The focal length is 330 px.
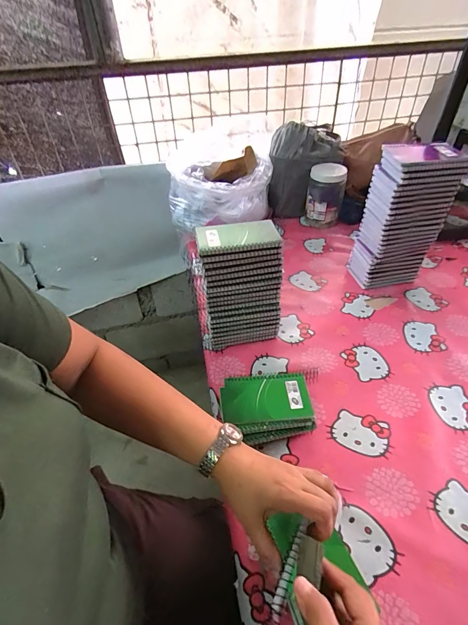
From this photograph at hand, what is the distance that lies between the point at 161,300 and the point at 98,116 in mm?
604

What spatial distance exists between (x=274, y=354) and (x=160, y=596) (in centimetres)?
38.9

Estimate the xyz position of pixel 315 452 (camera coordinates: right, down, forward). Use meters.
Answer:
(0.122, 0.209, 0.497)

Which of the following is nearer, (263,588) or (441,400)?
(263,588)

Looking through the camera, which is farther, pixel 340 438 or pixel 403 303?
pixel 403 303

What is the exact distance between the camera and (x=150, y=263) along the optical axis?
114.2cm

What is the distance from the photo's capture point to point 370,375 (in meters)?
0.594

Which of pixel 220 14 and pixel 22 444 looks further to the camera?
pixel 220 14

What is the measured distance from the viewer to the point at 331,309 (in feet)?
2.368

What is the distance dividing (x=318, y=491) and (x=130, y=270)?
971 millimetres

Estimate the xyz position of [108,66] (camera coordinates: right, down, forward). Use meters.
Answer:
(-0.299, -0.585, 0.793)

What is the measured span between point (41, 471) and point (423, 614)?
0.423 m

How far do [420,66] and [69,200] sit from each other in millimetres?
1130

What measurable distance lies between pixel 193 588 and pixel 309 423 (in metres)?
0.249

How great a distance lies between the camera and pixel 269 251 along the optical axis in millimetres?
530

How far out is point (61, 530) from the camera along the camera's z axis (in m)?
0.230

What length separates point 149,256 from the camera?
1.137 metres

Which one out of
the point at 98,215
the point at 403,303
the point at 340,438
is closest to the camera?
the point at 340,438

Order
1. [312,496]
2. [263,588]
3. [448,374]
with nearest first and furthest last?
[312,496] → [263,588] → [448,374]

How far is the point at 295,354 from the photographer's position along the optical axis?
636 millimetres

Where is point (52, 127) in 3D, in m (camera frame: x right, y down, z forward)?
(-0.506, -0.515, 0.928)

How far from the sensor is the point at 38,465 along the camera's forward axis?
0.778 ft

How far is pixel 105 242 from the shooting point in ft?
3.599
